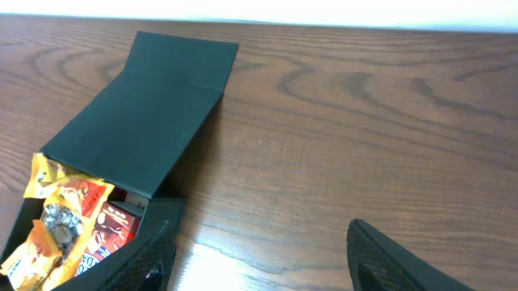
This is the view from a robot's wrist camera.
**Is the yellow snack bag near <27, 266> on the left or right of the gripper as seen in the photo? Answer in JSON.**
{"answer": "left"}

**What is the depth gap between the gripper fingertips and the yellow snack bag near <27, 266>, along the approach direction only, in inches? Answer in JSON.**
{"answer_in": 6.0}

